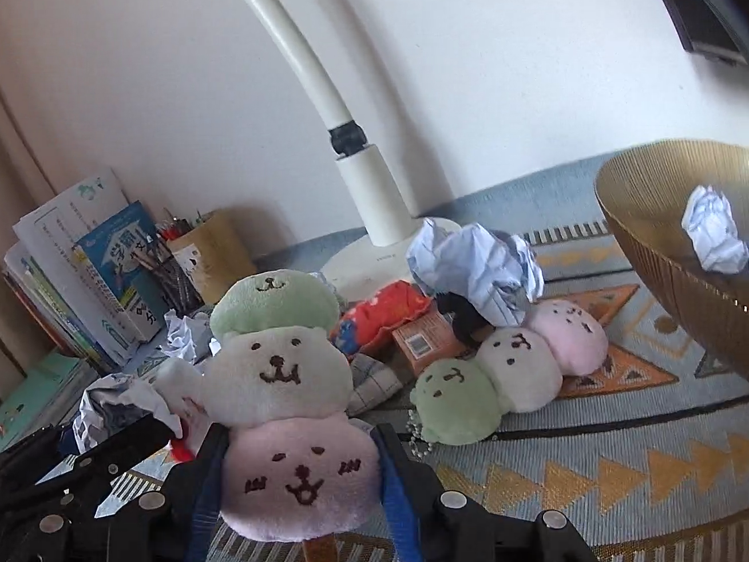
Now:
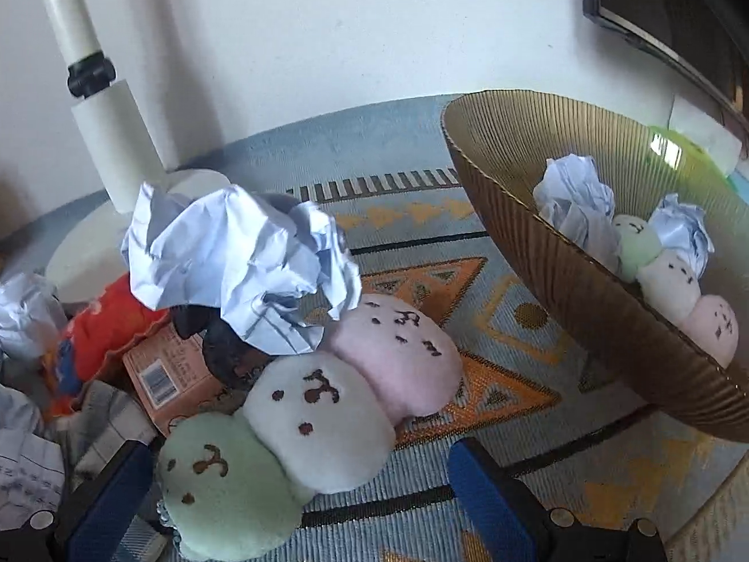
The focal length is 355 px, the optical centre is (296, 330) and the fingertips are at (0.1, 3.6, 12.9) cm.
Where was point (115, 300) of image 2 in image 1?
[387, 297]
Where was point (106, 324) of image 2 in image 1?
[382, 310]
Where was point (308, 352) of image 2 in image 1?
[514, 325]
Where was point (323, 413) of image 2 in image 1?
[521, 355]
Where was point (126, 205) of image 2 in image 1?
[383, 240]
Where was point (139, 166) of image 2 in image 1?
[393, 211]
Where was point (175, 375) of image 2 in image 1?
[431, 341]
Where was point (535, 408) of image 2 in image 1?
[659, 384]
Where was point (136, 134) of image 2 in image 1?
[388, 186]
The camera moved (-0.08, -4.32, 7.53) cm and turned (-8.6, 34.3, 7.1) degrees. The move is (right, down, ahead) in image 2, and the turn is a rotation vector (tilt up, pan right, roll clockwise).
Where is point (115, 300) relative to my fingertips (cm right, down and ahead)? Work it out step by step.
In image 1: (387, 297)
Lens distortion: large, but it mostly cancels out here
With the camera's turn undone = (387, 297) rotated by (8.6, -34.3, -7.1) degrees = (158, 241)
Disparity in y = 241 - 300 = -59 px
Pixels from centre = 241 - 330 = -89 px
Depth = (focal length × move down - pixels from centre × move ahead) / disparity = (355 × (-4.32) - (-89) × 7.53) / (-59) = (-1533.6 - (-670.17)) / (-59) = -863.43 / (-59) = 14.6 cm
Right of the camera ≈ -8.3 cm
Down from the camera ≈ -1.4 cm
From the fingertips = (right, down, depth) - fingertips = (-8.3, -1.4, 14.6) - (0.1, 3.6, 12.9) = (-8.4, -5.0, 1.7) cm
If I closed now, would that point be between the fingertips? no
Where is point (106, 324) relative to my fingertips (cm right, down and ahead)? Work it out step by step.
In image 1: (382, 310)
Lens distortion: large, but it mostly cancels out here
With the camera's turn undone = (382, 310) rotated by (8.6, -34.3, -7.1) degrees = (154, 255)
Disparity in y = 255 - 324 = -69 px
Pixels from centre = 255 - 330 = -75 px
Depth = (focal length × move down - pixels from centre × move ahead) / disparity = (355 × (-4.32) - (-75) × 7.53) / (-69) = (-1533.6 - (-564.75)) / (-69) = -968.85 / (-69) = 14.0 cm
Right of the camera ≈ -8.4 cm
Down from the camera ≈ -0.3 cm
From the fingertips = (right, down, depth) - fingertips = (-8.4, -0.3, 14.0) - (0.1, 3.6, 12.9) = (-8.5, -3.9, 1.1) cm
If I closed now, would that point be between the fingertips? no
